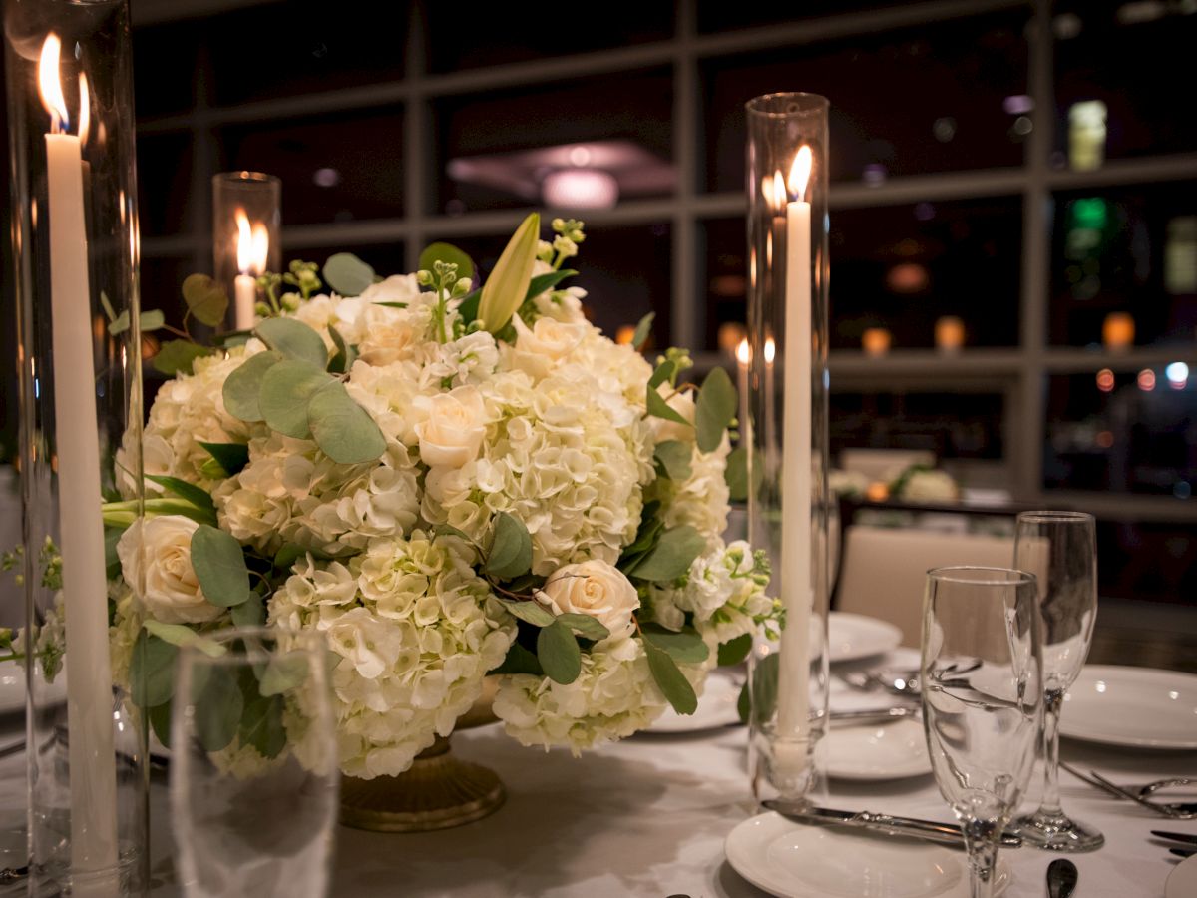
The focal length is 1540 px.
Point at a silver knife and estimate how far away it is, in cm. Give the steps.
Position in the image: (879, 822)
Edge pixels: (761, 803), (1019, 844)
Apparent size = √((1019 − 761)² + (844 − 803)²) = 261 px
True size ≈ 15.3 cm
Depth = focal length × true size / apparent size = 1540 × 15.3 / 261 = 90.3 cm
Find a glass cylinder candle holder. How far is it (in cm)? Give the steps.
Position in the image: (790, 433)
Edge pixels: (785, 94), (790, 797)
Apparent size = √((790 − 785)² + (797 − 94)²) = 703 px
True size ≈ 45.8 cm
Depth = focal length × true size / apparent size = 1540 × 45.8 / 703 = 100.3 cm
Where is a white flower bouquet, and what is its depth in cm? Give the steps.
Position in the image: (436, 507)
Edge pixels: (120, 468), (761, 559)
Apparent size = √((761 − 120)² + (559 − 468)²) = 647 px
True size ≈ 37.1 cm
Depth = focal length × true size / apparent size = 1540 × 37.1 / 647 = 88.3 cm
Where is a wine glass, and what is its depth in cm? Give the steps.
Position in the image: (1061, 651)
Edge pixels: (1057, 849), (1059, 511)
Apparent size = √((1059 − 1057)² + (849 − 511)²) = 338 px
True size ≈ 21.7 cm
Depth = focal length × true size / apparent size = 1540 × 21.7 / 338 = 98.9 cm
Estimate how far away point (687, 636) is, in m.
0.927
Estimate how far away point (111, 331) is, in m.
0.802
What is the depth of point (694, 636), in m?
0.930
